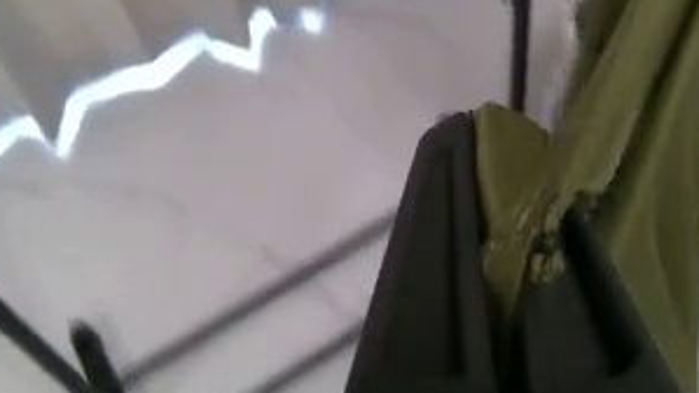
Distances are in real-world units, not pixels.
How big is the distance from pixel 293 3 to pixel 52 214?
651 mm

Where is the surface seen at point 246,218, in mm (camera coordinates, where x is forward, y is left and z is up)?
(1365, 176, -39)

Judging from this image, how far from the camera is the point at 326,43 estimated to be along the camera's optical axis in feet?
5.29

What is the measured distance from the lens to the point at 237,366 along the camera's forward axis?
1.20 metres

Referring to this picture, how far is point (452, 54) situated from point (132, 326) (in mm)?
807

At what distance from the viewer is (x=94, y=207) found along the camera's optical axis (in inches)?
56.01

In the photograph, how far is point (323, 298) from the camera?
124.5 centimetres

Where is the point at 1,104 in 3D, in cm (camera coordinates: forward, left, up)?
(148.7, 65.7, 17.7)

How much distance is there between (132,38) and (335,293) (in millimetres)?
699

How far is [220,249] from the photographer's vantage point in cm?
133.5

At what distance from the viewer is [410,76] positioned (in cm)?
152.7

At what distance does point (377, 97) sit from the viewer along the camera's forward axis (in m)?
1.51

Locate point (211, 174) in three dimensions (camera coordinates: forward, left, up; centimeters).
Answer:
(143.6, 25.0, 4.2)

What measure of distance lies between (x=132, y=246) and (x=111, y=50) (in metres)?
0.44

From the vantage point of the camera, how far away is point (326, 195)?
137.5cm

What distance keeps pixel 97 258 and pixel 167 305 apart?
172mm

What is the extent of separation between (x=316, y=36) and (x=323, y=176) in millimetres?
382

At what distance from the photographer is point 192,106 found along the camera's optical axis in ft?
5.06
